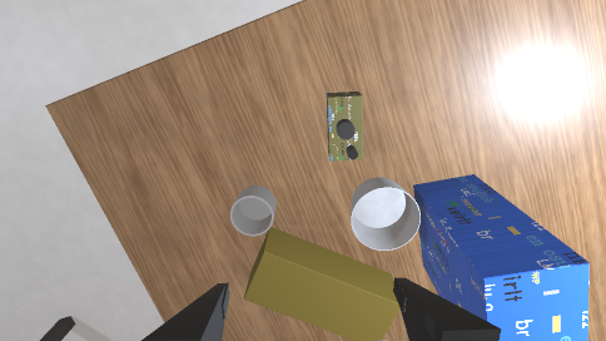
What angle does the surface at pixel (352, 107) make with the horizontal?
about 0 deg

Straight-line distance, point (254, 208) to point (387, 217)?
about 0.201 m

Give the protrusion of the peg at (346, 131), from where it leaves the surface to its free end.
about 0.024 m

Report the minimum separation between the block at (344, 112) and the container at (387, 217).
about 0.042 m

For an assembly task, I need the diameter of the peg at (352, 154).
about 0.013 m

